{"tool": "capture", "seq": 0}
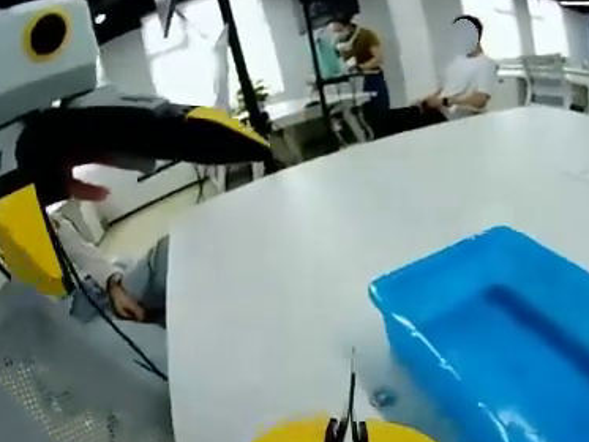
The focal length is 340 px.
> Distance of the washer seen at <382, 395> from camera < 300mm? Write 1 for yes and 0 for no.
1
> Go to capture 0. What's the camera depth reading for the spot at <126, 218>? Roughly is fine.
around 4163mm
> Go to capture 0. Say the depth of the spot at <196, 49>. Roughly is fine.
around 3796mm
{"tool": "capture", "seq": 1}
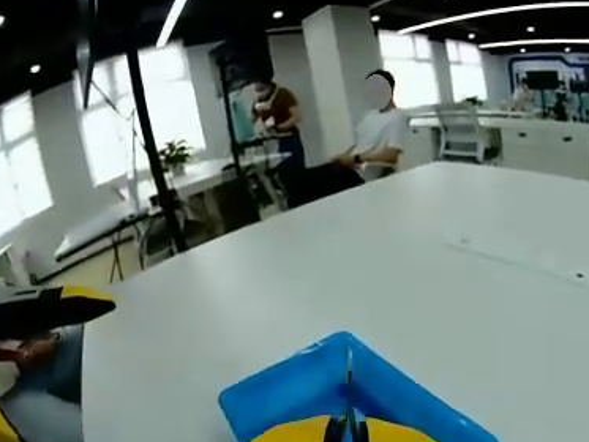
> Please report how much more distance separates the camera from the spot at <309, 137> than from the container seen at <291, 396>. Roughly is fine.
around 4530mm
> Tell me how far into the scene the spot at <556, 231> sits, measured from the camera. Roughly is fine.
around 440mm
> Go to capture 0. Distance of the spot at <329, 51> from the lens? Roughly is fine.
around 1762mm
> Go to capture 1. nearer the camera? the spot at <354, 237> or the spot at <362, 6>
the spot at <354, 237>
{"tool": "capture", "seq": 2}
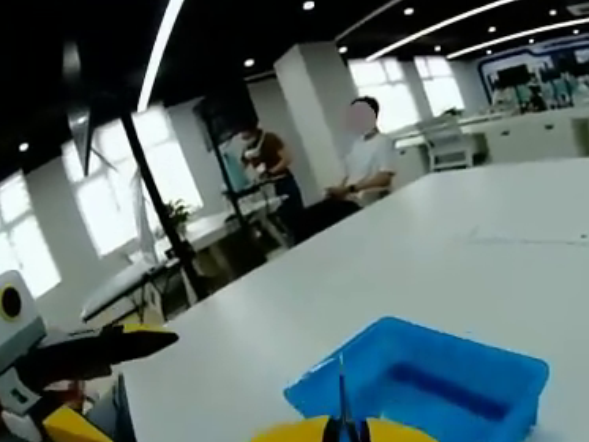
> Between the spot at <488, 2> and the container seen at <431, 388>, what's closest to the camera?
the container seen at <431, 388>
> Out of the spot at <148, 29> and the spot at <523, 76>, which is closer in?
the spot at <148, 29>
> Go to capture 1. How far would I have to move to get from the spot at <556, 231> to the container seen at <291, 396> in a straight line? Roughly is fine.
around 504mm
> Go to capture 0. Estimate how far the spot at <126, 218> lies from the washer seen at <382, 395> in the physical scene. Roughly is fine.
around 4622mm
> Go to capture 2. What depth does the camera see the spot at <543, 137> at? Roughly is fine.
around 1890mm
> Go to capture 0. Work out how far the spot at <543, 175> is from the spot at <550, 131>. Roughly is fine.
around 322mm
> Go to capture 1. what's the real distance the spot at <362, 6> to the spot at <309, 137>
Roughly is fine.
around 2032mm
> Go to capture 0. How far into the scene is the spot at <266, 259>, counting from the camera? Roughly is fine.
around 386mm
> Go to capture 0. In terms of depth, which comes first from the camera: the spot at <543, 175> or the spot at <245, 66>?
the spot at <543, 175>
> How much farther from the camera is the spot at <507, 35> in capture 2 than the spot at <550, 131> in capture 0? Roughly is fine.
3700mm
